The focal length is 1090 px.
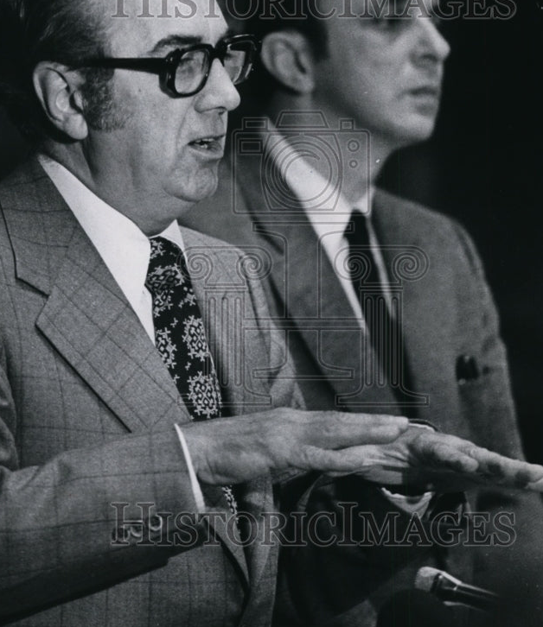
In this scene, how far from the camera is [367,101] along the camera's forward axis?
11.0 ft

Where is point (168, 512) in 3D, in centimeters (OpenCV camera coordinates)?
(-30, 58, 320)

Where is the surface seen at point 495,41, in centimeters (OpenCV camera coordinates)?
(70, -85, 339)

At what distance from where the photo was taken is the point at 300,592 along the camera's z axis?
3.38 metres

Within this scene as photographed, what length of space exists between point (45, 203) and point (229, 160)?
22.5 inches

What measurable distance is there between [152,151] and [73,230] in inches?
13.1

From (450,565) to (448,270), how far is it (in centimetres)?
92

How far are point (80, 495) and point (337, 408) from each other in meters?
0.81

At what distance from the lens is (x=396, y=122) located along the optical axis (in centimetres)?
339

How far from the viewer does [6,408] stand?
315 centimetres

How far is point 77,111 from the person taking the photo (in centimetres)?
321

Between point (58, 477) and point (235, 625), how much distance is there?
71 centimetres

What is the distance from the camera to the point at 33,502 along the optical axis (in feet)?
10.2

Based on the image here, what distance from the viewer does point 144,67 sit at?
3187 mm

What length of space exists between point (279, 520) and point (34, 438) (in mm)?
788

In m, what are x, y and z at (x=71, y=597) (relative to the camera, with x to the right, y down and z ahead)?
(-0.59, 0.83, 3.20)

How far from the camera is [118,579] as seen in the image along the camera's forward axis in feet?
10.5

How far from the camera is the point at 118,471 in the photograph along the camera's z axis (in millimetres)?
3150
